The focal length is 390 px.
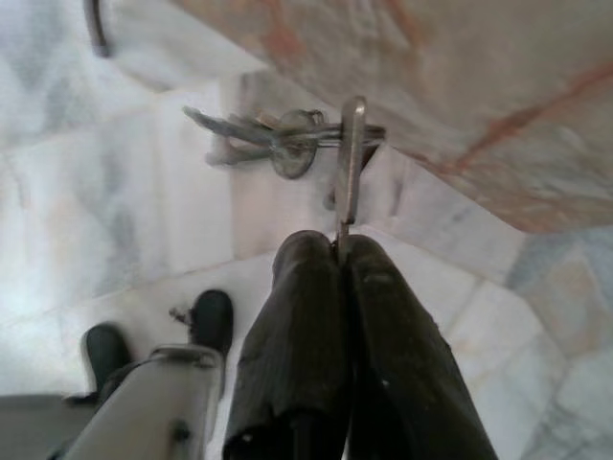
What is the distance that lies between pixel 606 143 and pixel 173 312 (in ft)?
2.014

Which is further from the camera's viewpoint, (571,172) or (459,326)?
(459,326)

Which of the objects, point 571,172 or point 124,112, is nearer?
point 571,172

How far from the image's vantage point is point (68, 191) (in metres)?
0.635

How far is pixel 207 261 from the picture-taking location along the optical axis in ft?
2.144

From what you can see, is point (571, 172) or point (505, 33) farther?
point (571, 172)

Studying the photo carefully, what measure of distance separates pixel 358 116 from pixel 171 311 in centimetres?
63.5

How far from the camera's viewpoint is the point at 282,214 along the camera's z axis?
0.669 m

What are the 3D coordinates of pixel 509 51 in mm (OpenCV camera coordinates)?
(131, -112, 246)

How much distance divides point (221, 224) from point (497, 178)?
1.443ft

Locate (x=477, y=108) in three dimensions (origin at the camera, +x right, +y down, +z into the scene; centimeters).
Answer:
(13.8, -9.4, 31.0)

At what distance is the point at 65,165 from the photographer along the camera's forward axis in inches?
25.02

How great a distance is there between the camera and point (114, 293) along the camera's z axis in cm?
63.5

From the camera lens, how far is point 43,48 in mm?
639

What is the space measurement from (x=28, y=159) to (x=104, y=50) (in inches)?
8.82

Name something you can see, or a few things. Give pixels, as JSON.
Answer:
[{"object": "metal ring", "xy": [350, 163]}]

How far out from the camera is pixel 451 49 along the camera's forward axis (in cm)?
27.0

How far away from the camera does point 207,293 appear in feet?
2.115
